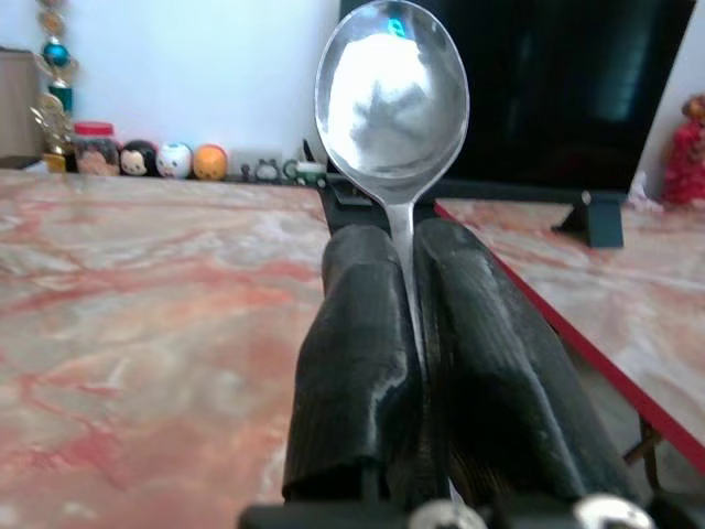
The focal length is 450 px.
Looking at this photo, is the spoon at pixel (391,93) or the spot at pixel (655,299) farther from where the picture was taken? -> spot at pixel (655,299)
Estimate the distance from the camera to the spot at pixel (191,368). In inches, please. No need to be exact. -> 13
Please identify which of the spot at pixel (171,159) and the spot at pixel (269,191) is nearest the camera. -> spot at pixel (269,191)
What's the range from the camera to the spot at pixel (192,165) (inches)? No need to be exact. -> 55
